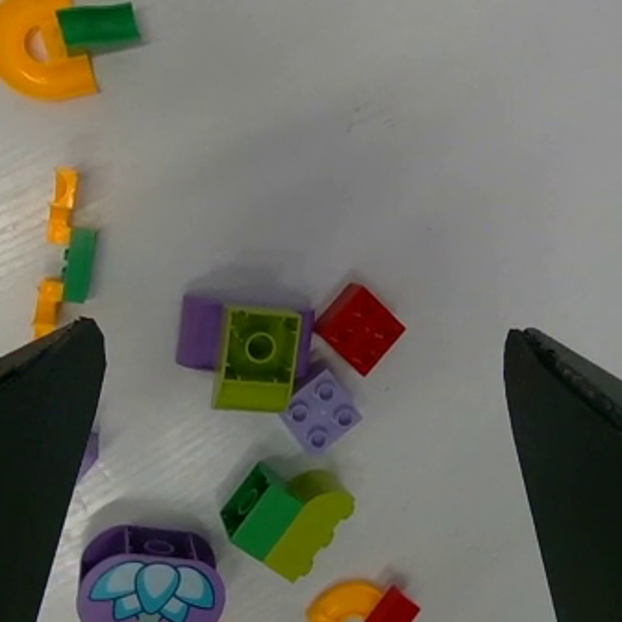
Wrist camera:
Which direction should a lid resting on the worktop at (574, 82) be shifted in the image to cover the orange arch at (39, 47) instead, right or left? Answer: left
Which side of the worktop at (574, 82), right or left in the camera view, faces away from the loose legos at (256, 352)? Answer: right
Reading the photo as a north-up map, which of the orange arch at (39, 47) or the red square at (361, 328) would you reach first when walking in from its northern edge? Answer: the orange arch
If this image had been mistakenly mirrored left-to-right, on which side of the red square at (361, 328) would the loose legos at (256, 352) appear, right or left? Answer: right
If a spotlight sweeping sideways lit the orange arch at (39, 47) first and then the red square at (361, 328), which way was it moving, left or right? Answer: right
